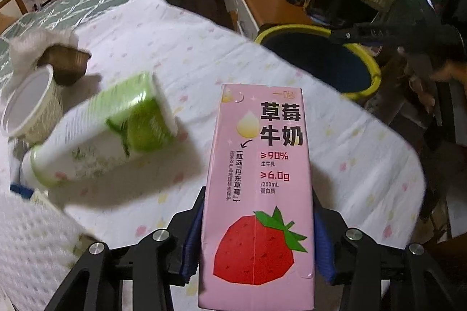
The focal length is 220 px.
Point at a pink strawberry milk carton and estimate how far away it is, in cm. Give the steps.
Position in the image: (259, 182)
Endpoints: (205, 196), (312, 201)
Span in the image = sqrt((312 - 205)**2 + (201 - 196)**2) = 107 px
Real span ~ 4.8 cm
Depth = focal length * real span / span in the image = 220 * 4.8 / 107 = 9.9 cm
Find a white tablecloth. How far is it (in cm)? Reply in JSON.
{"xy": [183, 45], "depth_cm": 27.4}
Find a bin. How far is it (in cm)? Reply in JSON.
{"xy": [364, 60], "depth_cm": 39.1}
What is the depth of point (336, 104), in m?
0.22
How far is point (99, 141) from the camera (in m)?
0.13
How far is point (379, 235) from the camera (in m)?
0.14
